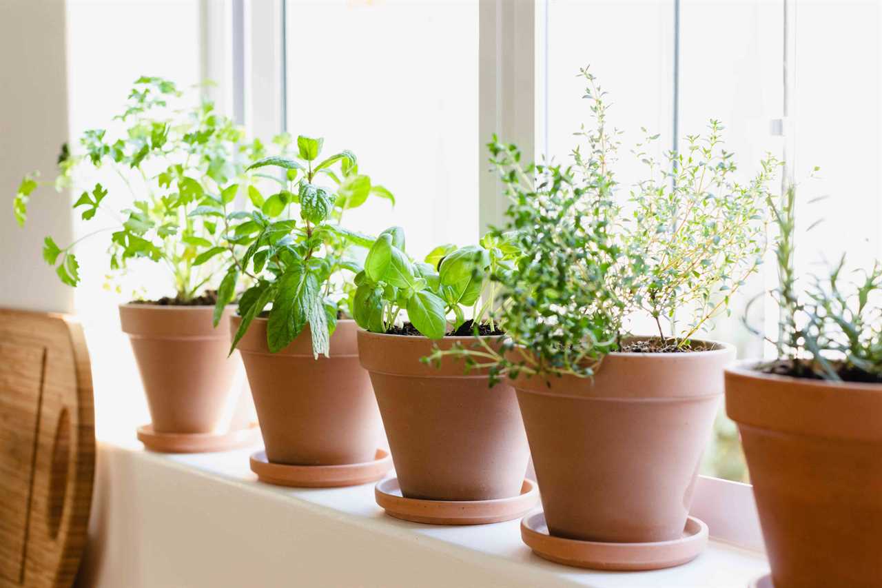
1. Length of the terracotta saucer located at (x=614, y=549) (longest side), in millimetres?
That's around 112 mm.
2. Tell me how wide the terracotta pot located at (x=623, y=443) is. I need it in millimetres.
Approximately 154 mm.
3. How far away does the terracotta pot located at (x=623, y=443) sit from the point where this was shot, in millimetres?
Approximately 836 mm.
